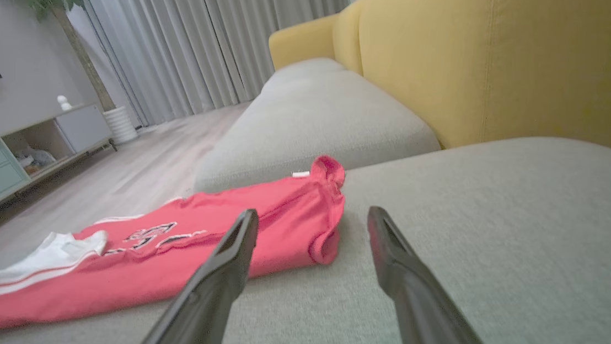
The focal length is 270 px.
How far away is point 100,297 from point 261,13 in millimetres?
3557

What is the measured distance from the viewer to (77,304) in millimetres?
221

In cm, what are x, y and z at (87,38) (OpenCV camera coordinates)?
(-239.7, -146.6, 305.9)

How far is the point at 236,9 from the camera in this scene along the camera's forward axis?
319.8cm

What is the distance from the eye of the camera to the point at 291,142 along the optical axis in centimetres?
60.6

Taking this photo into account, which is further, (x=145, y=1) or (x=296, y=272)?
(x=145, y=1)

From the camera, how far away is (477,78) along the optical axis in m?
0.464

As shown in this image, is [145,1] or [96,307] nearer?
[96,307]

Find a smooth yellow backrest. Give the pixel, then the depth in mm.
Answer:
[480,56], 449 mm

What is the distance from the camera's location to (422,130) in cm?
57.2

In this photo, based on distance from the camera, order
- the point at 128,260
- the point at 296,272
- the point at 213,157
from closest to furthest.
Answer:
the point at 296,272, the point at 128,260, the point at 213,157

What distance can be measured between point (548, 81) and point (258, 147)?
53.8cm

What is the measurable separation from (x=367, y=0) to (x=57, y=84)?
9.608 ft

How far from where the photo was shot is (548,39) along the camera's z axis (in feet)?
1.324

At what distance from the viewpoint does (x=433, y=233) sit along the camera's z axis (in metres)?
0.220

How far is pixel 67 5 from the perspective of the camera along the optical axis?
8.735 feet

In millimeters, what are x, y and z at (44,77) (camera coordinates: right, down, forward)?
(-2368, -866, 2477)

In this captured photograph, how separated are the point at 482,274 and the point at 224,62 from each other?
12.146 ft
